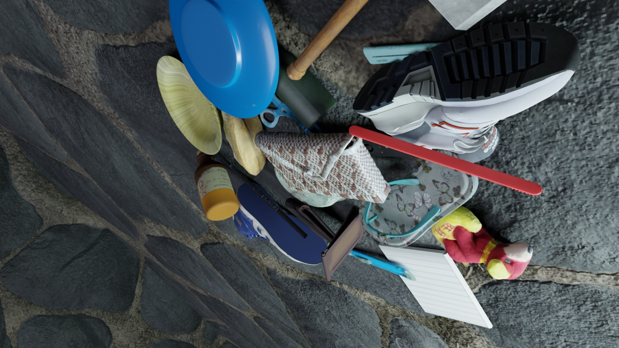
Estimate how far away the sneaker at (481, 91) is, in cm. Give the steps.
Edge pixels: (360, 115), (571, 34)
True span parallel to the image plane ≈ 22.8 cm
Span in pixels = sqrt((571 - 360)^2 + (115 - 34)^2) = 226 px
Focal length ≈ 440 px
Distance from the camera = focal length * true span / span in pixels = 440 * 22.8 / 226 = 44.4 cm
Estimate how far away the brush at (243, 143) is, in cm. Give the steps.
Edge pixels: (221, 111), (257, 174)
True span parallel to the image plane ≈ 12.5 cm
Span in pixels = sqrt((257 - 221)^2 + (174 - 111)^2) = 73 px
Distance from the camera = focal length * true span / span in pixels = 440 * 12.5 / 73 = 75.3 cm
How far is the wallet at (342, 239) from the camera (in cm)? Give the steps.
Edge pixels: (356, 207), (327, 280)
True span parallel to the image plane ≈ 14.0 cm
Span in pixels = sqrt((356 - 327)^2 + (280 - 207)^2) = 79 px
Distance from the camera = focal length * true span / span in pixels = 440 * 14.0 / 79 = 78.0 cm
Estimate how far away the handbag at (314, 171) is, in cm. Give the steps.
Edge pixels: (256, 136), (387, 195)
True span parallel to the image plane ≈ 20.5 cm
Span in pixels = sqrt((387 - 256)^2 + (195 - 136)^2) = 144 px
Distance from the camera = focal length * true span / span in pixels = 440 * 20.5 / 144 = 62.6 cm
